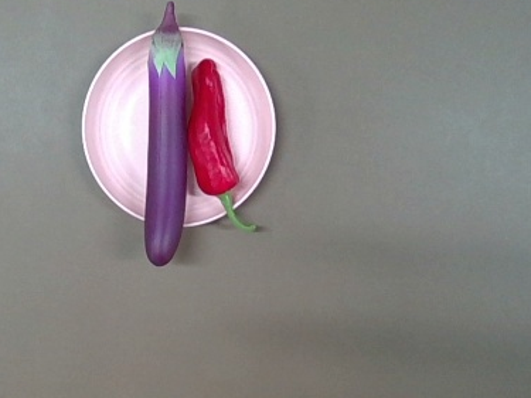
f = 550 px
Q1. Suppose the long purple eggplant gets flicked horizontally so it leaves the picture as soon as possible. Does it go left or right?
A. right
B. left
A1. B

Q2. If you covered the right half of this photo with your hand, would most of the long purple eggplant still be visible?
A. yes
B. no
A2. A

